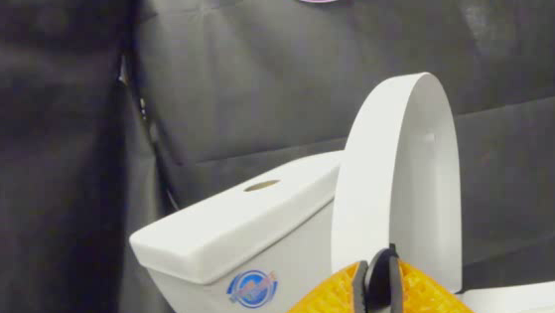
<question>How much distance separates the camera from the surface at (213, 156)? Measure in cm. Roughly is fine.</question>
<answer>Around 75 cm.</answer>
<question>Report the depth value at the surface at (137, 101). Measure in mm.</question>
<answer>Around 723 mm.</answer>
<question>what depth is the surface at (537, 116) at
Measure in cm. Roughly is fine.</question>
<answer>Around 53 cm.</answer>
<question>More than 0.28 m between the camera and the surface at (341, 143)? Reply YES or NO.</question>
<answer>YES.</answer>
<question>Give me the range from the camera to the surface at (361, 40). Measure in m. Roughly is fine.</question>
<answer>Around 0.61 m.</answer>
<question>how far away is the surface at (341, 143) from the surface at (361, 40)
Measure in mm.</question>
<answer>Around 252 mm.</answer>
